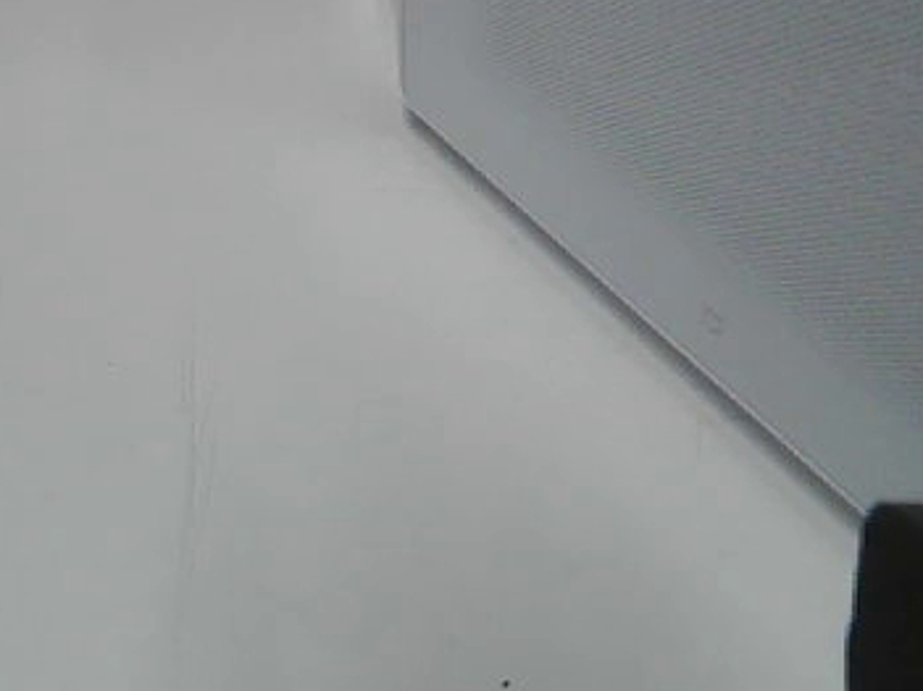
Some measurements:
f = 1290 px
1. Along the hand's up/down axis, how far is the microwave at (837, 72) from the gripper's pointing line? (in centimetres)
0.8 cm up
2. How far is it, along the gripper's heading, from the fingertips to the microwave? (in centimetres)
roughly 23.5 cm
3. The microwave — left of the gripper or not?
nope
